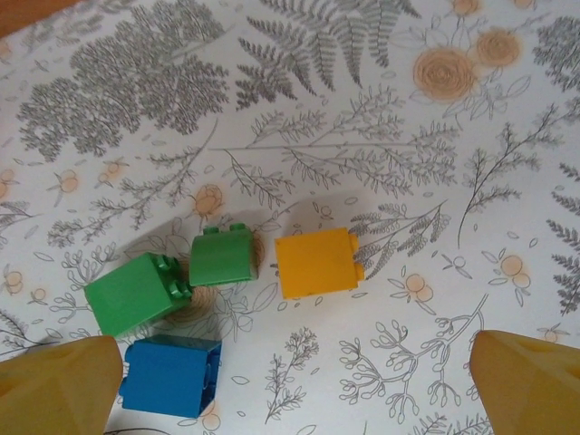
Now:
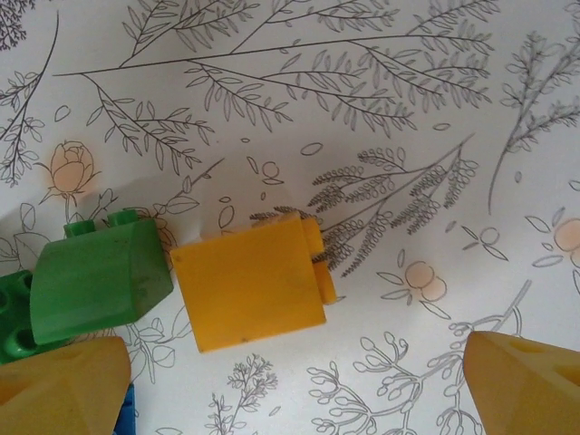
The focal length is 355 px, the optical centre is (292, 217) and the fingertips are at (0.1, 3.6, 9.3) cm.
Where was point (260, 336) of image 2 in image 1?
[319, 292]
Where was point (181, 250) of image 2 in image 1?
[280, 239]
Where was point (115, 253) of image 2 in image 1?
[238, 242]
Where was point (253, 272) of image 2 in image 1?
[319, 254]
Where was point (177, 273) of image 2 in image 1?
[276, 251]
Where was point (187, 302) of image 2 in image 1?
[279, 267]
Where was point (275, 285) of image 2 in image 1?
[331, 263]
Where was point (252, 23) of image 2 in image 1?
[322, 131]
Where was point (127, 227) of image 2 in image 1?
[244, 230]
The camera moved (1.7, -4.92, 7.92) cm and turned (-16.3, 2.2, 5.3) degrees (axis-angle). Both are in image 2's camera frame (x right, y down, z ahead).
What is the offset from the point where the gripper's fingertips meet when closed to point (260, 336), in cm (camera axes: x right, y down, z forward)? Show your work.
In image 1: (319, 292)
Lens distortion: small
Without the rotation = (319, 292) rotated by (16.3, -2.2, -5.3) degrees = (307, 188)
Disparity in y = 188 - 336 = -148 px
Pixels from centre = 188 - 217 = -29 px
Depth = (focal length * move down - pixels from centre * move ahead) / disparity = (355 * (-4.92) - (-29) * 7.92) / (-148) = (-1746.6 - (-229.68)) / (-148) = -1516.92 / (-148) = 10.2 cm
Right of the camera = (x - centre x) * depth / focal length = (260 - 292) * 10.2 / 355 = -0.9 cm
Down from the camera = (y - centre y) * depth / focal length = (336 - 217) * 10.2 / 355 = 3.4 cm
From the fingertips = (right, down, depth) - fingertips = (-0.9, 3.4, 10.2) - (0.1, 3.6, 9.3) = (-1.0, -0.2, 0.9) cm
Between the fingers? maybe
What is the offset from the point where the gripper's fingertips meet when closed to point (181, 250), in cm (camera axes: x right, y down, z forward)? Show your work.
In image 1: (280, 239)
Lens distortion: small
Without the rotation = (280, 239) rotated by (16.3, -2.2, -5.3) degrees = (263, 138)
Disparity in y = 138 - 250 = -112 px
Pixels from centre = 138 - 217 = -79 px
Depth = (focal length * move down - pixels from centre * move ahead) / disparity = (355 * (-4.92) - (-79) * 7.92) / (-112) = (-1746.6 - (-625.68)) / (-112) = -1120.92 / (-112) = 10.0 cm
Right of the camera = (x - centre x) * depth / focal length = (181 - 292) * 10.0 / 355 = -3.1 cm
Down from the camera = (y - centre y) * depth / focal length = (250 - 217) * 10.0 / 355 = 0.9 cm
From the fingertips = (right, down, depth) - fingertips = (-3.1, 0.9, 10.0) - (0.1, 3.6, 9.3) = (-3.2, -2.7, 0.7) cm
Between the fingers? no
